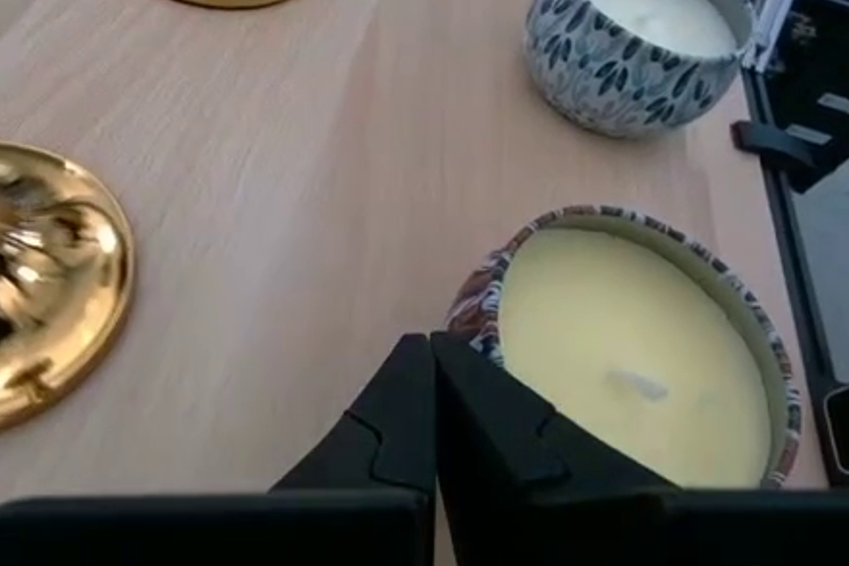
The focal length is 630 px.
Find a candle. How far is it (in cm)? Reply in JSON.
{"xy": [622, 344], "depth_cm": 12.4}
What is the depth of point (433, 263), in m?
0.15
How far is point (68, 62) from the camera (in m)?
0.16
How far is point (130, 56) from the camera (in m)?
0.17
